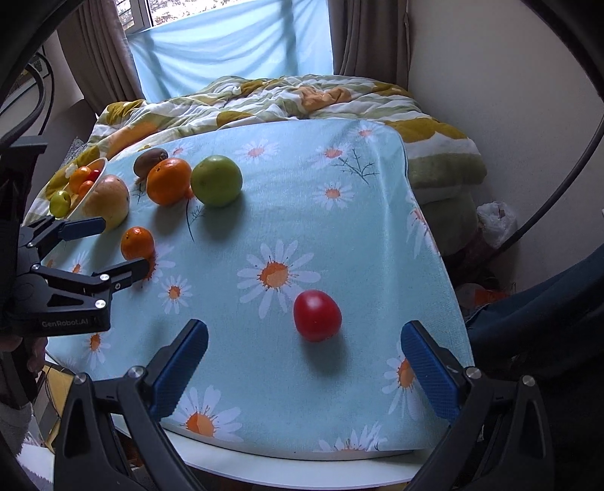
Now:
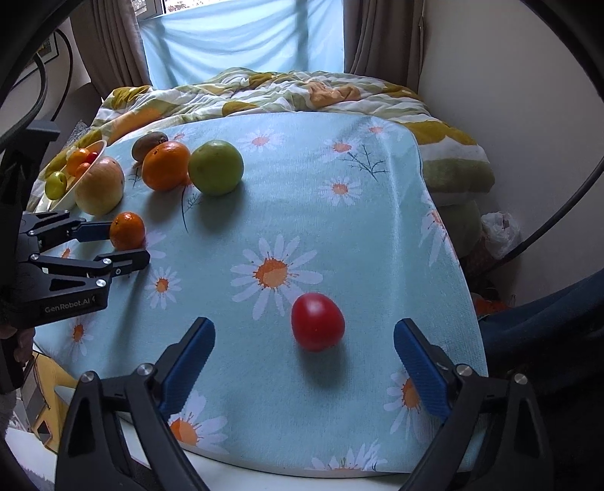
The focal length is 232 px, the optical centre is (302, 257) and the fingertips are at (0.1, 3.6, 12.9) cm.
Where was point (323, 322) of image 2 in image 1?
[321, 315]
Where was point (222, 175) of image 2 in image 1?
[223, 188]
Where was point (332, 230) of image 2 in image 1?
[327, 232]
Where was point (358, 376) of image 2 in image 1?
[357, 363]
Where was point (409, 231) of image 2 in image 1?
[397, 229]
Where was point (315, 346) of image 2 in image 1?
[316, 337]
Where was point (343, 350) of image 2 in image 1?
[342, 341]
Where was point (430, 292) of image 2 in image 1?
[415, 283]
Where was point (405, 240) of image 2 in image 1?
[394, 237]
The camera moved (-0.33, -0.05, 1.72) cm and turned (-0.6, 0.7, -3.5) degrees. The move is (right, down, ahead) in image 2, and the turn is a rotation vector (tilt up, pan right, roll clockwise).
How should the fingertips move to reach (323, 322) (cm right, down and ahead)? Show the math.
Same point in image 1: (321, 315)
Lens distortion: small
Corrected for the turn = (321, 315) rotated by (0.6, -0.7, 3.5) degrees = (315, 313)
Shift in y = 313 − 322 = -9 px, too small to triangulate
Depth by eye ≈ 12.0 cm
Right of the camera = (x − centre x) × depth ÷ focal length = (323 − 302) × 12.0 ÷ 232 = 1.1 cm
Down from the camera = (y − centre y) × depth ÷ focal length = (322 − 257) × 12.0 ÷ 232 = 3.4 cm
Offset = (right, down, depth) − fingertips = (1.1, 3.4, 12.0) − (0.1, 3.6, 12.9) = (1.0, -0.2, -0.9) cm
Is that point where the fingertips would close? yes
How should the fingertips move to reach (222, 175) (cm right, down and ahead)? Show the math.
Same point in image 1: (223, 188)
Lens distortion: small
Corrected for the turn = (223, 188) rotated by (0.6, -0.7, 3.5) degrees = (224, 180)
Shift in y = 180 − 175 = 5 px, too small to triangulate
Depth by eye ≈ 18.2 cm
Right of the camera ≈ -6.9 cm
Down from the camera ≈ -7.0 cm
Offset = (right, down, depth) − fingertips = (-6.9, -7.0, 18.2) − (0.1, 3.6, 12.9) = (-7.0, -10.6, 5.3) cm
Is that point where the fingertips would close? no
